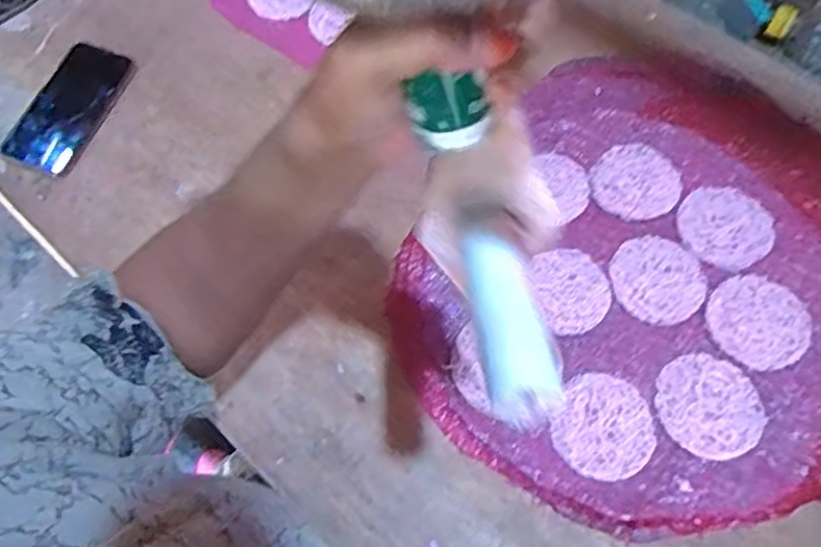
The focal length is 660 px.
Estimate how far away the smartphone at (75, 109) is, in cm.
68.9
